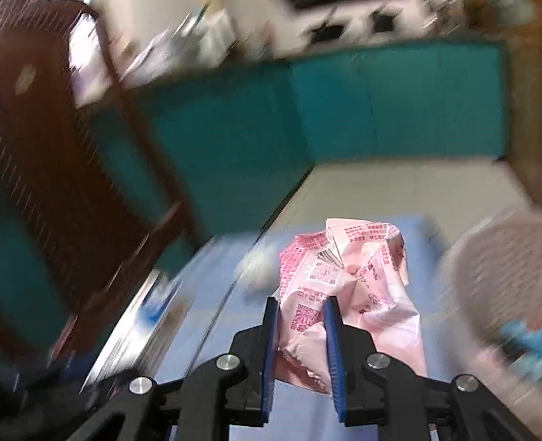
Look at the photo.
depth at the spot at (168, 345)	24 cm.
